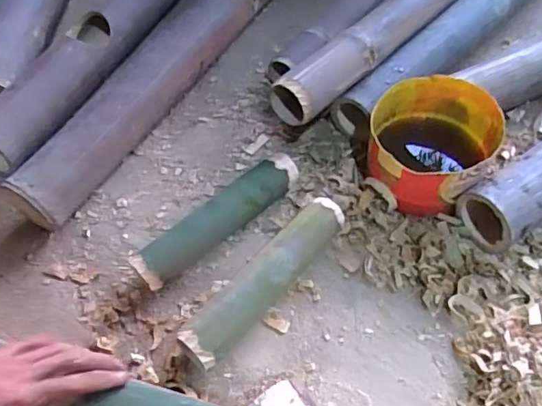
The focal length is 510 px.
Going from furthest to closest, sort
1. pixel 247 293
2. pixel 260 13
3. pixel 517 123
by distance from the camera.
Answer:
1. pixel 260 13
2. pixel 517 123
3. pixel 247 293

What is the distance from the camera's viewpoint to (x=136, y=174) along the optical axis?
0.69 metres

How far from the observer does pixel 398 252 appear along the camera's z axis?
592 millimetres

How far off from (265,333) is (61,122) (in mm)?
387

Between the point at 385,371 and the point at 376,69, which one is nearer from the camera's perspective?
the point at 385,371

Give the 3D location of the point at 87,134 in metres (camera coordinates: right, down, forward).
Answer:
(-0.226, -0.084, 0.635)

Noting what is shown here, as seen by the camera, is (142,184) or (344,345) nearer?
(344,345)

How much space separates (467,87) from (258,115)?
0.939 feet

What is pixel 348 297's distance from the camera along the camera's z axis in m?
0.57

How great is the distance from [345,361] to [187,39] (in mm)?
471

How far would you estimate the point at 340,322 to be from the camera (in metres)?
0.56

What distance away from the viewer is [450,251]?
0.57 meters

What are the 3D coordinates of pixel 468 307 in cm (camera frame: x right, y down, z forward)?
(21.4, 11.3, 54.3)

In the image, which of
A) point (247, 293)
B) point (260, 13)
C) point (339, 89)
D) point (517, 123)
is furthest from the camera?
point (260, 13)

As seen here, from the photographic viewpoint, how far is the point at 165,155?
27.77 inches

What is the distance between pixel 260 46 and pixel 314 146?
0.21m

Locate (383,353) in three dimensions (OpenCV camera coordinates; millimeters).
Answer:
(119, 159, 533)

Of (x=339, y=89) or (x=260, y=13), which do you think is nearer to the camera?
(x=339, y=89)

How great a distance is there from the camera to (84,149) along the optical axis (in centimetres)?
63.0

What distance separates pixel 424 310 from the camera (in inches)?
21.81

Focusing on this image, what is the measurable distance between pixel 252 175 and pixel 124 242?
0.18m

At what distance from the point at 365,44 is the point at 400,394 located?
40.8 cm

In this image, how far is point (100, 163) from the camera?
65.7cm
